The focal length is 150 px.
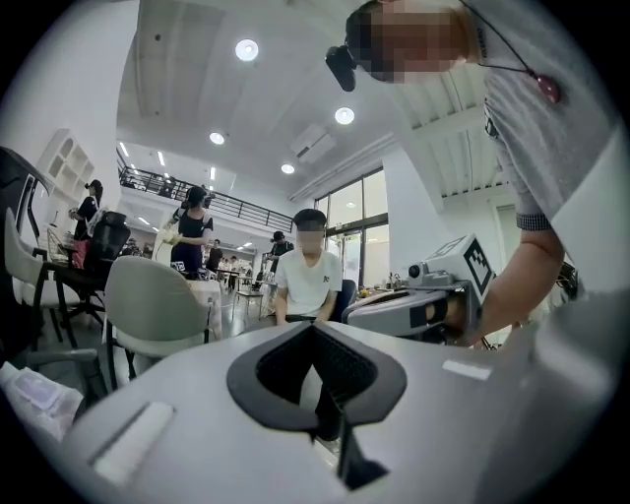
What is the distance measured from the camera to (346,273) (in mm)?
4745

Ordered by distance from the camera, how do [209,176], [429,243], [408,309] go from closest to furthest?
[408,309]
[429,243]
[209,176]

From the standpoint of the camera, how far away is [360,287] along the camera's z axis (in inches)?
164.44

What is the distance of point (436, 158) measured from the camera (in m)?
1.640

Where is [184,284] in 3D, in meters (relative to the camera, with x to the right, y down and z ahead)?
(-0.403, 0.108, 0.374)

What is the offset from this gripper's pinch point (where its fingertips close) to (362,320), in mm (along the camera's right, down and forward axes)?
(38, 12, 19)

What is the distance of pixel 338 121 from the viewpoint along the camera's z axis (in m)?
3.477

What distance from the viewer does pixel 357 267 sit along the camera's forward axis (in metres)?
4.450

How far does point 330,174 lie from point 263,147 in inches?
106.26

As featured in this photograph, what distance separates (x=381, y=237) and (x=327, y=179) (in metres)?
3.010

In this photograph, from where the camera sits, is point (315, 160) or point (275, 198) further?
point (275, 198)

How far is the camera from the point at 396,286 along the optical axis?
2539 mm

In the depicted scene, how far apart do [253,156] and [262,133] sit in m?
1.201

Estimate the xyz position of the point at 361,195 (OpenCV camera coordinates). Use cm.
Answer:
(160.6, -185.0, 466.8)

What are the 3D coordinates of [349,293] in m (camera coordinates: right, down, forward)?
(0.218, 0.260, 0.860)

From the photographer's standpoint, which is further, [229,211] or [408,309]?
[229,211]

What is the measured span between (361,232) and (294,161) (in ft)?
12.398

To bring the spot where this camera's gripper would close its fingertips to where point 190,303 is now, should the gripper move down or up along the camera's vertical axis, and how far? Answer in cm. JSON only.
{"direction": "down", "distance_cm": 12.6}

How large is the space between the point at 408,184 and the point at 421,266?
160.17 inches

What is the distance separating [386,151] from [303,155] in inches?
106.21

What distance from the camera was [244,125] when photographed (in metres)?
3.733

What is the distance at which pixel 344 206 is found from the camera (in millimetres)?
5221

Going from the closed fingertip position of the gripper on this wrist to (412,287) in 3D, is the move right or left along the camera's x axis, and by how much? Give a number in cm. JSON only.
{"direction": "right", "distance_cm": 12.5}

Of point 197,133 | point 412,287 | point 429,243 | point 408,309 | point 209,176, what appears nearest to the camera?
point 408,309

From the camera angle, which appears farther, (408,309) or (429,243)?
(429,243)

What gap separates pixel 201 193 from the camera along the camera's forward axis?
1171 millimetres

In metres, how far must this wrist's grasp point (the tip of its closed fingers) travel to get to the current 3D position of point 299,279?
0.809
